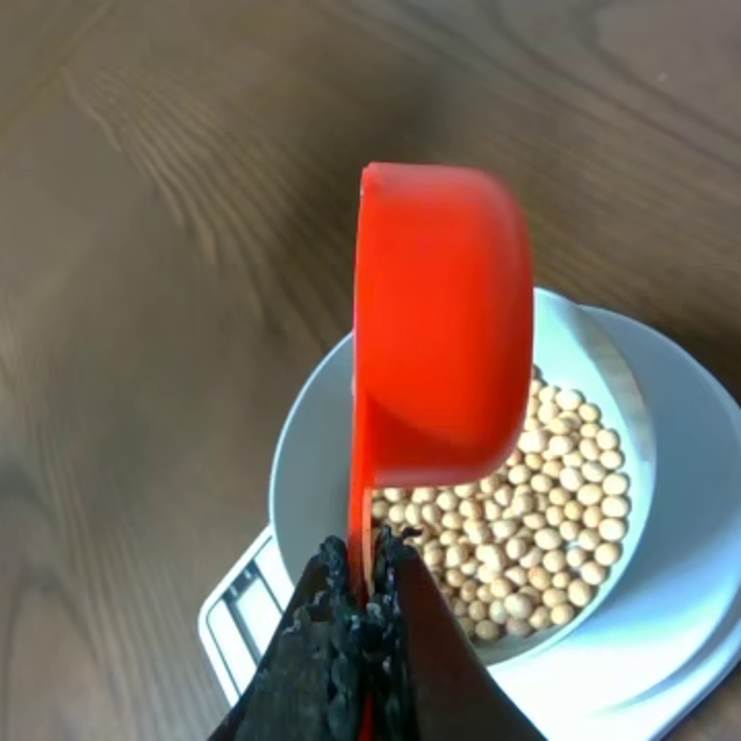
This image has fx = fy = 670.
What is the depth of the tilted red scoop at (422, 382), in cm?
10.5
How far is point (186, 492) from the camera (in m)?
0.365
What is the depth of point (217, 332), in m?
0.411
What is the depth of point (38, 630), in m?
0.379
